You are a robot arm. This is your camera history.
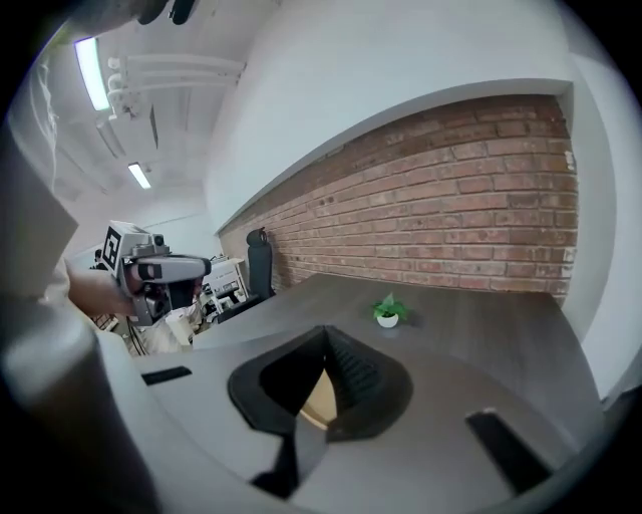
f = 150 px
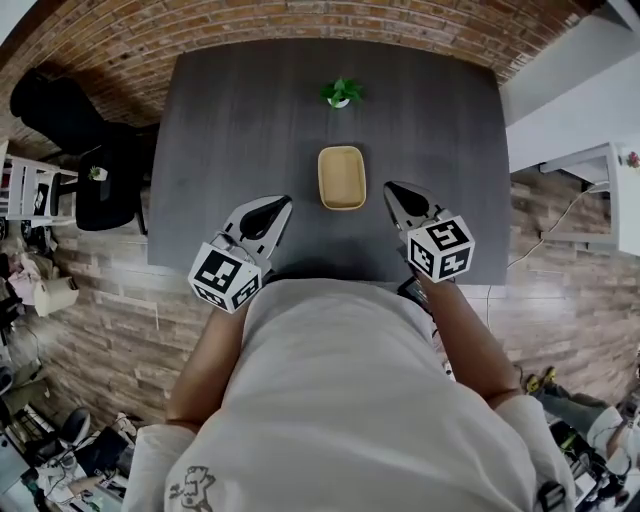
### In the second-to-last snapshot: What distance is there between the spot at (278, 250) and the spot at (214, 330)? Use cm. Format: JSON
{"result_cm": 94.2}

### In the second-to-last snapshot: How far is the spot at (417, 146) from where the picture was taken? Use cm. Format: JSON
{"result_cm": 44.3}

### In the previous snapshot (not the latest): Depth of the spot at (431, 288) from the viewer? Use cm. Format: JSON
{"result_cm": 53.9}

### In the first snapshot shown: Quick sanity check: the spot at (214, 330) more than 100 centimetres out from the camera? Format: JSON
{"result": false}

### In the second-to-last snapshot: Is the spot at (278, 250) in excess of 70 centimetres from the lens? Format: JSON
{"result": true}

